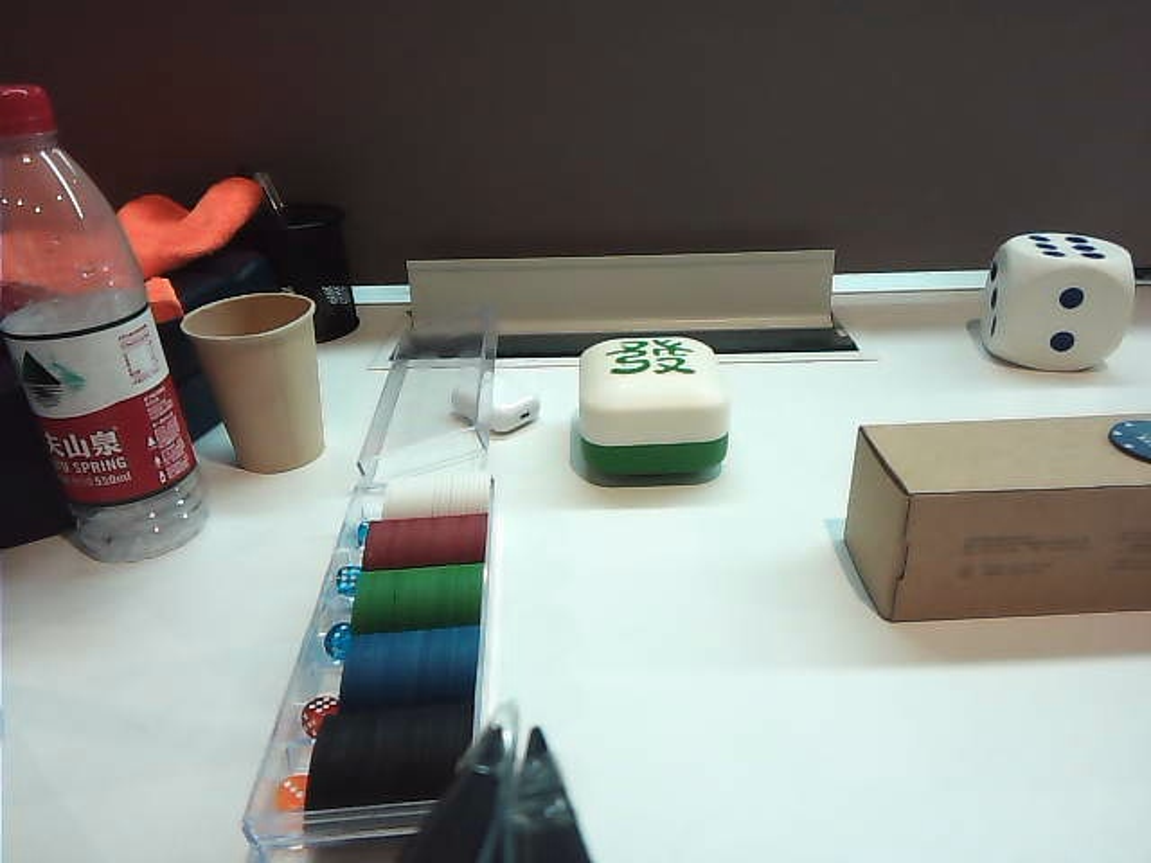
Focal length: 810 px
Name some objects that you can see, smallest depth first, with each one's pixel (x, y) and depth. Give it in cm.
small dice: [319, 709]; 30.4 cm
brown cardboard box: [984, 518]; 34.6 cm
plastic water bottle: [78, 326]; 37.2 cm
black bag: [33, 506]; 43.9 cm
brown paper cup: [256, 351]; 46.4 cm
large white dice: [1054, 301]; 57.3 cm
orange cloth: [164, 236]; 60.9 cm
black pen holder: [304, 247]; 66.9 cm

